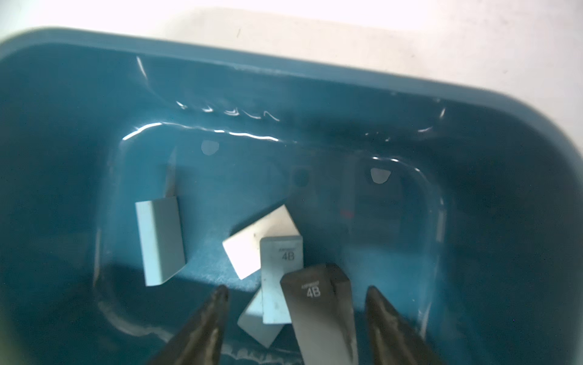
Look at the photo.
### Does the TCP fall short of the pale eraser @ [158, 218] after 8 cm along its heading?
Nope.

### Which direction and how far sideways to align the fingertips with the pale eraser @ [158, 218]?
Left: 3.2 in.

